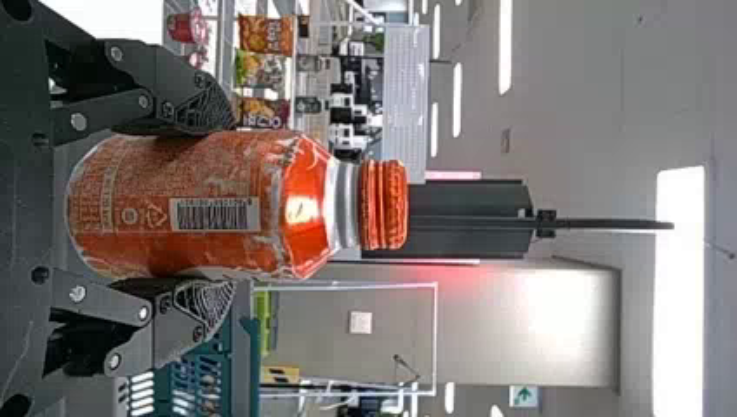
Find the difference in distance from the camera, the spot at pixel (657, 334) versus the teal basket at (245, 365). 3.8 feet
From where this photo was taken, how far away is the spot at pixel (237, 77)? 5.1 feet
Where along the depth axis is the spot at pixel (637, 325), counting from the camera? 6.7 feet
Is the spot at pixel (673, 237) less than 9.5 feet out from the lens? Yes
